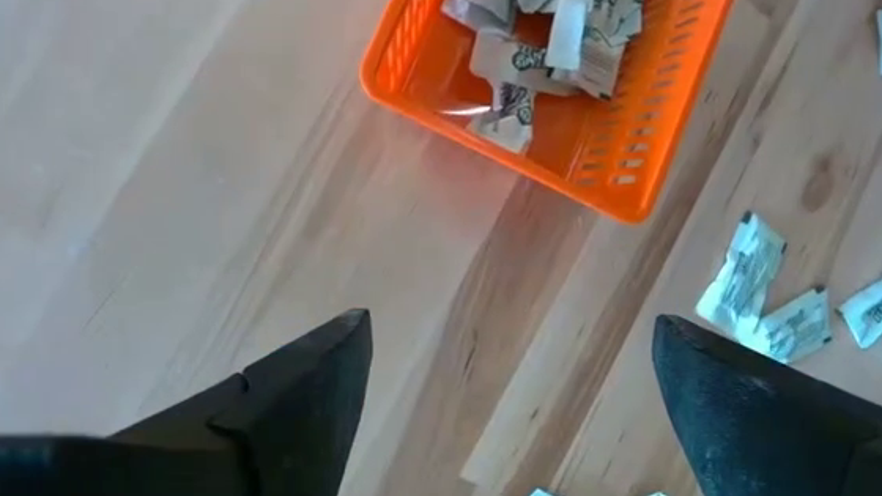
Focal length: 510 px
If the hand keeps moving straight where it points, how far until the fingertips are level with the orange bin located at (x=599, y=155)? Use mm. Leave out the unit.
130
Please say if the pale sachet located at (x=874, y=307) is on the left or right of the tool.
right
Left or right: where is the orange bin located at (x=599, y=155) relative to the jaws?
right
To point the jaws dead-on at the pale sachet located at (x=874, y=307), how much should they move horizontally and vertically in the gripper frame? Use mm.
right 220, down 74
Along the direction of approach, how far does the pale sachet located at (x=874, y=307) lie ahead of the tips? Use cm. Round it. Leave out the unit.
17
